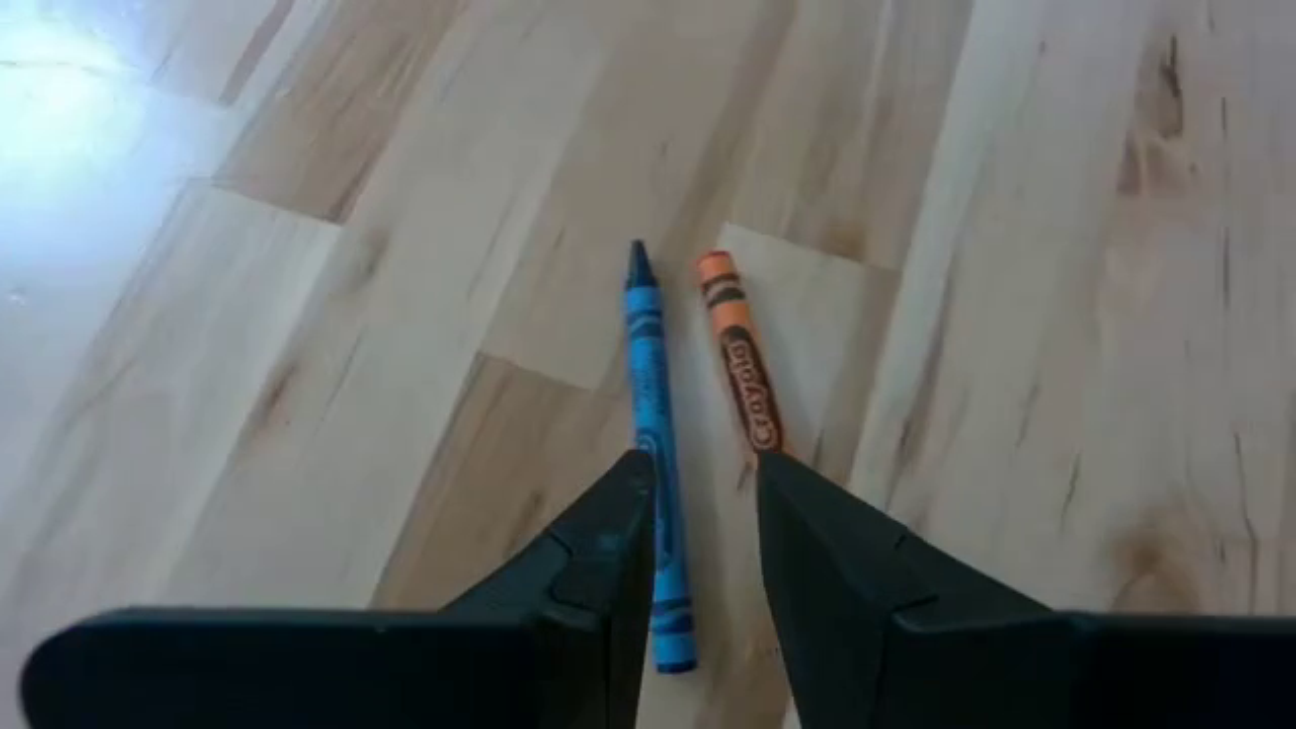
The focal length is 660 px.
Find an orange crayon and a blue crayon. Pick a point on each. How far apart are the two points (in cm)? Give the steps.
Orange crayon: at (744, 367), depth ≈ 14.2 cm
Blue crayon: at (651, 381), depth ≈ 14.3 cm
Gap across the image ≈ 2.0 cm
Depth gap = 14.3 − 14.2 = 0.1 cm
Total distance = √(gap across the image² + depth gap²) = √(2.0² + 0.1²) = 2.0 cm
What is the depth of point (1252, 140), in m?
0.161
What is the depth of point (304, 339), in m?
0.153
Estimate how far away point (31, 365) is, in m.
0.153
